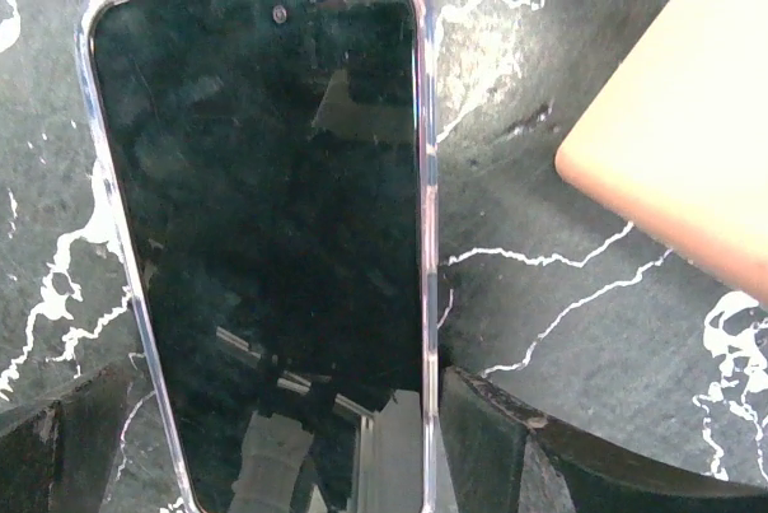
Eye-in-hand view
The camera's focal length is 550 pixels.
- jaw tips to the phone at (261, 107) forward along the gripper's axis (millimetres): 31
